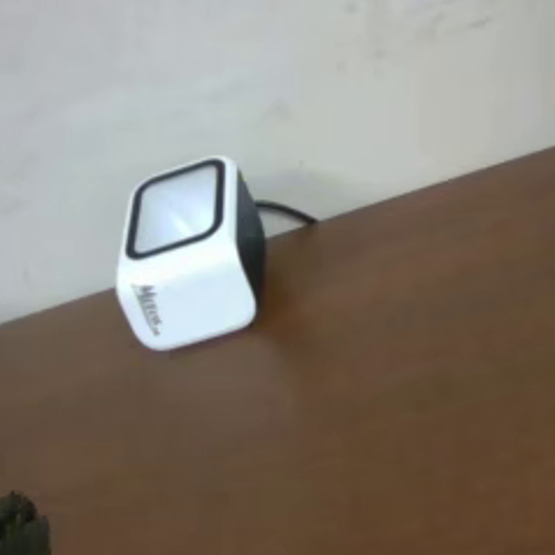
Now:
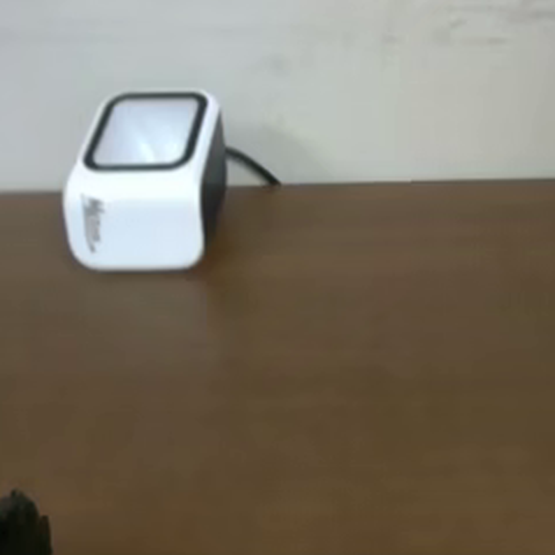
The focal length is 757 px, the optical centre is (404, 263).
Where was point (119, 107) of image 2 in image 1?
[147, 194]
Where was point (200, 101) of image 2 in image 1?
[218, 165]
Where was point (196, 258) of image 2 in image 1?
[252, 315]
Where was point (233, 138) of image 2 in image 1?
[259, 191]
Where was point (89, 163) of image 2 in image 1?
[132, 254]
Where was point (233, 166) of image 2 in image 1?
[267, 217]
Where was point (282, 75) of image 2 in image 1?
[288, 118]
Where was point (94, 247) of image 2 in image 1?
[156, 330]
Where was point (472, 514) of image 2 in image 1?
out of view
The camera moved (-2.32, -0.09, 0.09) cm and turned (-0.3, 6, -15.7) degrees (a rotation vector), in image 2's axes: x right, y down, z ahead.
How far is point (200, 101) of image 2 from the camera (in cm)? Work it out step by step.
In image 1: (218, 165)
Lens distortion: small
Corrected for the turn = (218, 165) rotated by (0.3, -6, 15.7) degrees = (168, 99)
Parallax in x = 168 - 200 = -32 px
Pixels from centre = 168 - 404 = -236 px
Depth = (focal length × move right - pixels from centre × move ahead) / parallax = (757 × (-2.32) - (-236) × 0.09) / (-32) = (-1756.24 - (-21.24)) / (-32) = -1735 / (-32) = 54.2 cm
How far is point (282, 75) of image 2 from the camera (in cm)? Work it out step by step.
In image 1: (288, 118)
Lens distortion: small
Corrected for the turn = (288, 118) rotated by (0.3, -6, 15.7) degrees = (252, 74)
Parallax in x = 252 - 282 = -30 px
Pixels from centre = 252 - 404 = -152 px
Depth = (focal length × move right - pixels from centre × move ahead) / parallax = (757 × (-2.32) - (-152) × 0.09) / (-30) = (-1756.24 - (-13.68)) / (-30) = -1742.56 / (-30) = 58.1 cm
